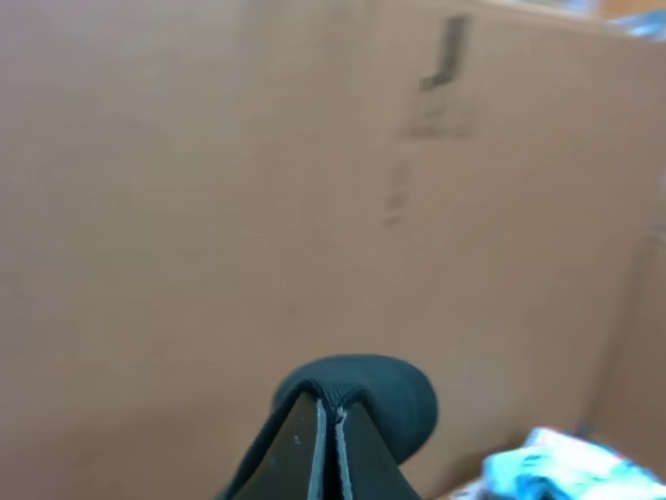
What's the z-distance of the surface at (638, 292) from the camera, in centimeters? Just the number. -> 89.6
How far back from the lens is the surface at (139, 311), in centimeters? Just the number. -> 40.5
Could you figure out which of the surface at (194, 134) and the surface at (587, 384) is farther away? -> surface at (587, 384)
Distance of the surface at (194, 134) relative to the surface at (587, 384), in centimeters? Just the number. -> 95.4
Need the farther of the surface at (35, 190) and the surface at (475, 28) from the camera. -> surface at (475, 28)
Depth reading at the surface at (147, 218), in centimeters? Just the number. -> 37.6
